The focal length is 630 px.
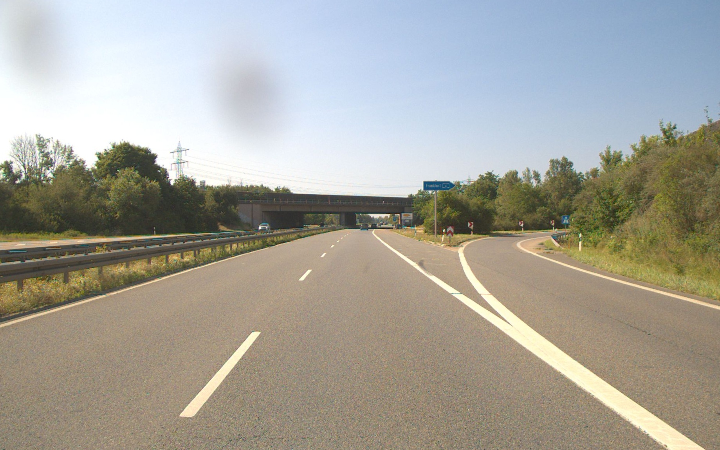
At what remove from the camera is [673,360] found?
7.31 m

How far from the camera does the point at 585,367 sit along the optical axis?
6.82 m

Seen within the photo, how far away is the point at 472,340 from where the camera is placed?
27.6 ft

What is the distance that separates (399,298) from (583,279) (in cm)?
769

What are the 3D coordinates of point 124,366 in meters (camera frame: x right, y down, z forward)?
(-2.48, 1.42, 6.68)

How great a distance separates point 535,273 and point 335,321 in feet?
39.2

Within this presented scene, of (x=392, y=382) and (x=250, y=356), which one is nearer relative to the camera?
(x=392, y=382)

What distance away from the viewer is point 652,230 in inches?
1210

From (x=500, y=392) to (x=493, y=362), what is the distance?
4.30 feet

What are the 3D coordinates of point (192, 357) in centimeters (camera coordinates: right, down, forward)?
(-190, 143, 716)

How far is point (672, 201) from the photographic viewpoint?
2674 centimetres

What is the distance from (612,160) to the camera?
55.0 m

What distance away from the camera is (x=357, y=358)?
7250 millimetres

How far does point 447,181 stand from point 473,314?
185 feet

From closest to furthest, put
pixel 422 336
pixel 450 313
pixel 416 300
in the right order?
pixel 422 336
pixel 450 313
pixel 416 300

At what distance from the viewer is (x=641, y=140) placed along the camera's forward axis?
128ft

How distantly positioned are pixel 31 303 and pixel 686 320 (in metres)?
11.3

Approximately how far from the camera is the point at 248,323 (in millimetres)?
9524

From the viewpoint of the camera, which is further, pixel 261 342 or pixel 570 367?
pixel 261 342

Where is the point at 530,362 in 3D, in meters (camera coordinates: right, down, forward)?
(1.90, 1.47, 7.07)

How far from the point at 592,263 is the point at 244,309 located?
1914 cm

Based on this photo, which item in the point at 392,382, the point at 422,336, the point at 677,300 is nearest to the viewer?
the point at 392,382

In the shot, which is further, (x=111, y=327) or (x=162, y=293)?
(x=162, y=293)
